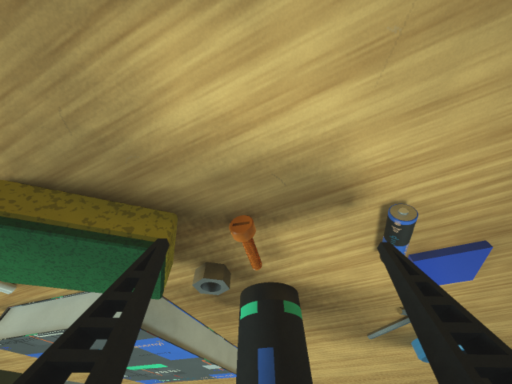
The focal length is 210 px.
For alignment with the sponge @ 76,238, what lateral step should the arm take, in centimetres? 9.5cm left or so.
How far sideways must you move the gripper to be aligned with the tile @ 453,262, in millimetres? 140mm right or so.
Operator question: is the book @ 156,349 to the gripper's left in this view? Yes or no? yes
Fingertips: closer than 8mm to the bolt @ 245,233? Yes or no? no
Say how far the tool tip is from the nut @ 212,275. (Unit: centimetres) Around 7.6cm to the nut @ 212,275.
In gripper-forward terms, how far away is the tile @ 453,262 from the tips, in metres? About 0.024m.
